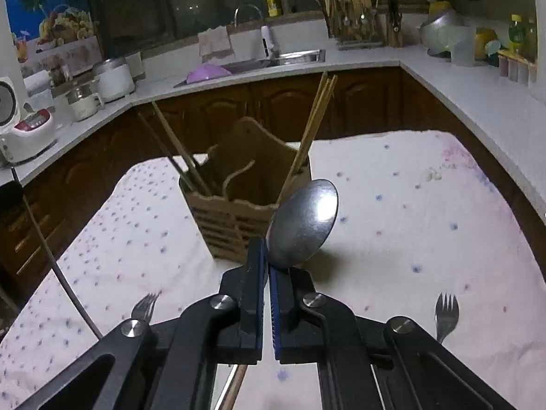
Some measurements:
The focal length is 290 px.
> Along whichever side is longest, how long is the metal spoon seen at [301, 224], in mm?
37 mm
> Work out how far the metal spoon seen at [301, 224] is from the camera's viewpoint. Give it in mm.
99 mm
